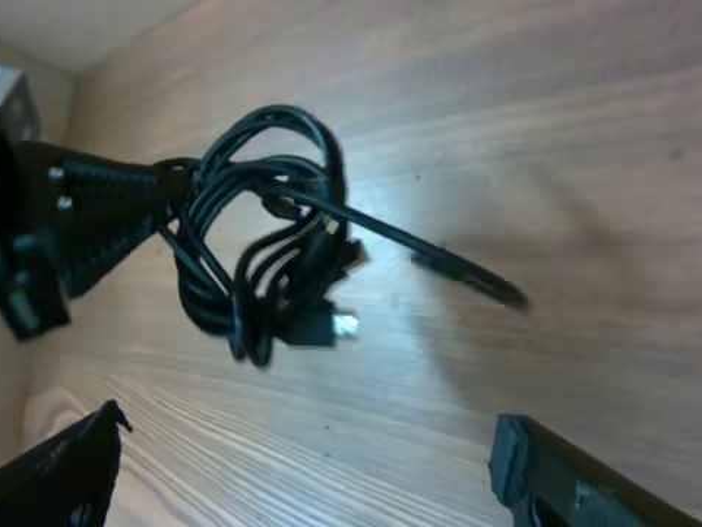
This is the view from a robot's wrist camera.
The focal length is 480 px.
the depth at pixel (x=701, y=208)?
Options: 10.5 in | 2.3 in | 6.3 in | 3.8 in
10.5 in
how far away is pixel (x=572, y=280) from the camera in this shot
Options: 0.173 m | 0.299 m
0.299 m
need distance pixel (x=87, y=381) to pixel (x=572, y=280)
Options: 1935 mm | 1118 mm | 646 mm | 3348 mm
646 mm
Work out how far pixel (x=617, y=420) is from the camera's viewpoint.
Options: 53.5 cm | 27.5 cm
27.5 cm
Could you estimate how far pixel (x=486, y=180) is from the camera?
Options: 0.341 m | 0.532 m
0.341 m
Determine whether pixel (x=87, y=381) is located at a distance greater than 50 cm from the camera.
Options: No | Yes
Yes
